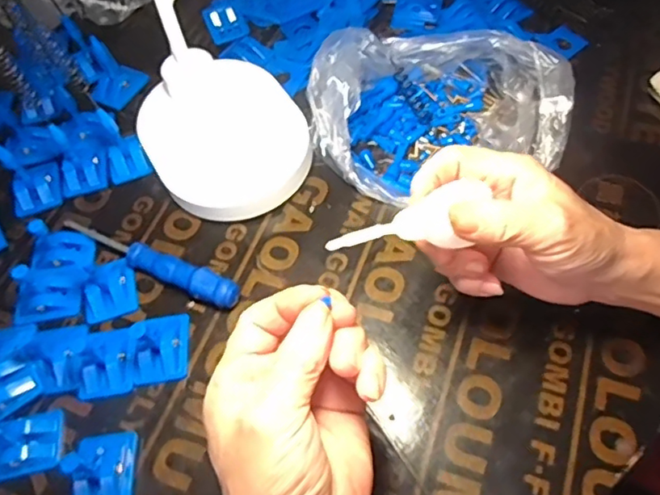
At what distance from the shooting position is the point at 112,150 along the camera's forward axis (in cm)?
47.9

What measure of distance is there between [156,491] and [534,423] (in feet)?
0.755

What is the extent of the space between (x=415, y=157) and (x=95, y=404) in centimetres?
28.3

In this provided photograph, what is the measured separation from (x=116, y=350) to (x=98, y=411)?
3.8 cm

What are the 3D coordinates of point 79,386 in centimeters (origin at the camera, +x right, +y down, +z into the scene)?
(-16.0, 8.8, 39.7)

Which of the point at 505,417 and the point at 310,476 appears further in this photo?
the point at 505,417

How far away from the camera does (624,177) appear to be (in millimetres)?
420

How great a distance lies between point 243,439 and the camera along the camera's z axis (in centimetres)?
25.6

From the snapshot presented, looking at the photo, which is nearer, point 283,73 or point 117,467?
point 117,467

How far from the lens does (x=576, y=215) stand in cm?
29.0

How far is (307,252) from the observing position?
429 millimetres

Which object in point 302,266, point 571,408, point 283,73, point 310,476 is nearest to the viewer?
point 310,476

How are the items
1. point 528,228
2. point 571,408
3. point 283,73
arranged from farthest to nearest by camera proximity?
1. point 283,73
2. point 571,408
3. point 528,228

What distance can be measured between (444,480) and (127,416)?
202 millimetres

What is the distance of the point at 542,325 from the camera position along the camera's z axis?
382mm

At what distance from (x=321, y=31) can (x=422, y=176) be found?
0.923 ft

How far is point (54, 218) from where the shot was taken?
47.4 centimetres

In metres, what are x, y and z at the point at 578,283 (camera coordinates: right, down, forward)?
(0.141, 0.020, 0.315)

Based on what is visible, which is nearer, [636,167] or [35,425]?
[35,425]

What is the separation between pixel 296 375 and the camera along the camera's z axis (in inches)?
10.41

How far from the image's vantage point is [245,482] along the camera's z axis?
9.98 inches

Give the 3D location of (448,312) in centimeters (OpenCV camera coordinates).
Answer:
(8.2, 4.4, 39.2)

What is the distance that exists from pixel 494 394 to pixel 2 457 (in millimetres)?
300
